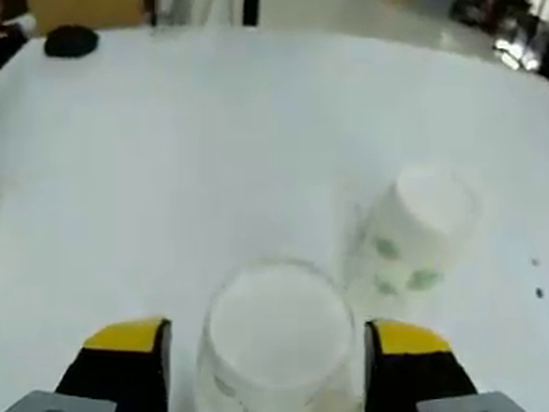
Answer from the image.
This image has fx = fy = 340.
**Question:** Say the depth of point (26, 243). Roughly is fine.
**Answer:** About 20 centimetres

**Question:** Say the depth of point (443, 322). Roughly is fine.
**Answer:** About 20 centimetres

**Question:** Say the depth of point (258, 129). Roughly is fine.
**Answer:** About 32 centimetres

